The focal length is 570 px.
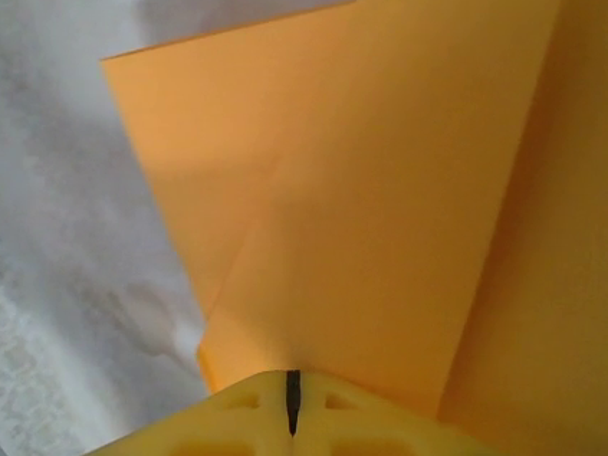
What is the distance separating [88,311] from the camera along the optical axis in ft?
0.65

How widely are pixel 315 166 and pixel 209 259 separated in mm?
44

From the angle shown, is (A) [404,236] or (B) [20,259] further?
(B) [20,259]

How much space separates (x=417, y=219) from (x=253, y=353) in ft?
0.14

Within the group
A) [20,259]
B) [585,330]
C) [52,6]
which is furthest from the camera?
[20,259]

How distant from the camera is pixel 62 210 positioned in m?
0.18

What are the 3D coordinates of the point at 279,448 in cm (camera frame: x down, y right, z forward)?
(2.6, -0.3, 6.9)

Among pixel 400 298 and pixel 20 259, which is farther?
pixel 20 259

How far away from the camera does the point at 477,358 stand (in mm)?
75

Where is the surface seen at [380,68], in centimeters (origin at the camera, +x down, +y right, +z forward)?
(-1.8, 0.9, 6.4)

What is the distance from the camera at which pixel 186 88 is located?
91 mm

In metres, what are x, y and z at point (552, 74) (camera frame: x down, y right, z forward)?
(-0.015, 0.025, 0.056)

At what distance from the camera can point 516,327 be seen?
70mm

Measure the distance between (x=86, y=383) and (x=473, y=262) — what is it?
21.3cm

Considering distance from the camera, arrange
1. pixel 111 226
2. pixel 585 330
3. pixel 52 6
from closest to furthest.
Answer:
pixel 585 330, pixel 52 6, pixel 111 226

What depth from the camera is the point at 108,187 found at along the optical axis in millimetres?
145

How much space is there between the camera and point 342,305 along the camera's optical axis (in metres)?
0.08

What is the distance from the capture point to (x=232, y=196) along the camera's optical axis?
0.10 m

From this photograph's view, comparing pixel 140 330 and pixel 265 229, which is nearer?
pixel 265 229

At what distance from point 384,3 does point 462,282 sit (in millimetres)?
34

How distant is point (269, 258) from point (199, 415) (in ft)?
0.08

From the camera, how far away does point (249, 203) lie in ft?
0.31

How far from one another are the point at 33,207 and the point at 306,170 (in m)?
0.15
